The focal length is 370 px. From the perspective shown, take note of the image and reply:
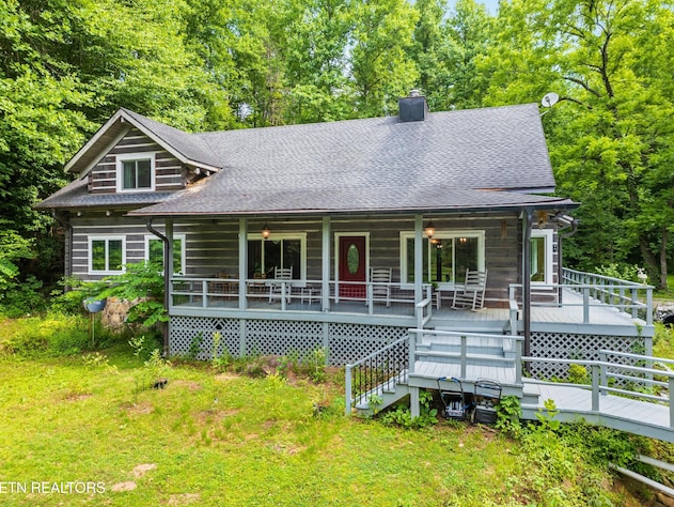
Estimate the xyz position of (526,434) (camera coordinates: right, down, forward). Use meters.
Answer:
(2.78, 2.66, 5.48)

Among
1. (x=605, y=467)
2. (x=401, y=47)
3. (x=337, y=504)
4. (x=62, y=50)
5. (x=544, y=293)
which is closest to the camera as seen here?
(x=337, y=504)

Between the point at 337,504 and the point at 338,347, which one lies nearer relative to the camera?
the point at 337,504

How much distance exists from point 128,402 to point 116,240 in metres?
7.58

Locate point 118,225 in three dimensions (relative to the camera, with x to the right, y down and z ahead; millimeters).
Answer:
(-7465, -964, 12794)

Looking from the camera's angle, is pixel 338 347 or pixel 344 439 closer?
pixel 344 439

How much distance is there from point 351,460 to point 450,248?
22.0 feet

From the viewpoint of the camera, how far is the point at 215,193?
11.0 metres

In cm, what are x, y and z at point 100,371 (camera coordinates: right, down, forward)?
(-545, 272, 865)

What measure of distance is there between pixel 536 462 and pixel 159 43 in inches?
775

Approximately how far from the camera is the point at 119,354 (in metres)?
9.79

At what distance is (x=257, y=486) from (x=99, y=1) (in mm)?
18722

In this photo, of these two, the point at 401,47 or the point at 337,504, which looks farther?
the point at 401,47

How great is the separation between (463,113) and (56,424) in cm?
1396

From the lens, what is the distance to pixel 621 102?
664 inches

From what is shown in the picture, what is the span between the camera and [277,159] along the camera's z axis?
12.8 metres

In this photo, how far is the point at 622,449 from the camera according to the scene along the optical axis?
5.36 metres

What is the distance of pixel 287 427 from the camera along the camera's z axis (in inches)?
241

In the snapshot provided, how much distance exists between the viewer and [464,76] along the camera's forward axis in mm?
23591

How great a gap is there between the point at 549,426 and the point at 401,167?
7484 millimetres

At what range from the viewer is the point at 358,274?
36.5 ft

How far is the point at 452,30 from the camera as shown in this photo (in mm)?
25947

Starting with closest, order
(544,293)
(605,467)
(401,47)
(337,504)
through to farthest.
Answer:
(337,504)
(605,467)
(544,293)
(401,47)
